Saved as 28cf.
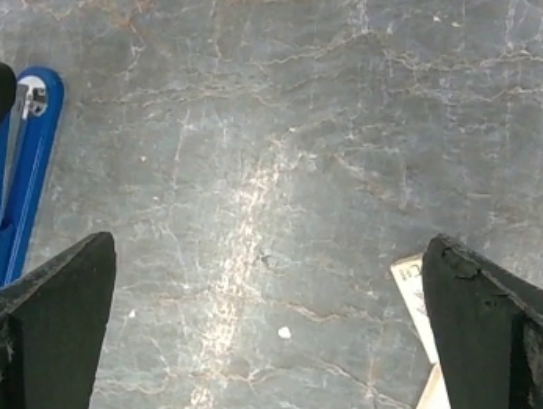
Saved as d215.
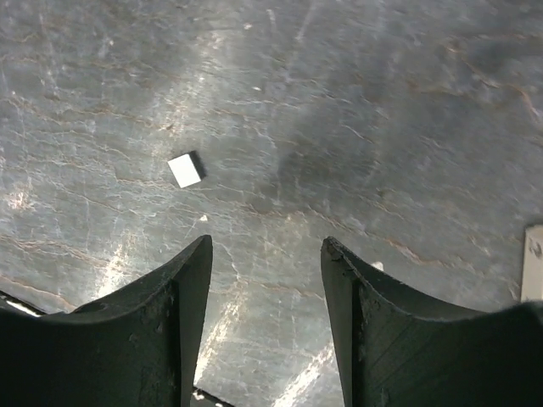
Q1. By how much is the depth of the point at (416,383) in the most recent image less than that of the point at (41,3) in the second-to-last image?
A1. 34.4 cm.

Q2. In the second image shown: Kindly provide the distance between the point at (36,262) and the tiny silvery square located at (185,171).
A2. 12.5 cm.

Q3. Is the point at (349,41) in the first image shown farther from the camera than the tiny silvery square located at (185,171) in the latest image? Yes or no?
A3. Yes.

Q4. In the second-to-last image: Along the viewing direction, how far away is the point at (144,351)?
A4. 38.3 cm.

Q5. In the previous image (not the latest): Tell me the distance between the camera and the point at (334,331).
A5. 34.7 cm.

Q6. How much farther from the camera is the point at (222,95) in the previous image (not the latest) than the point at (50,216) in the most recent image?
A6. 17.3 cm.

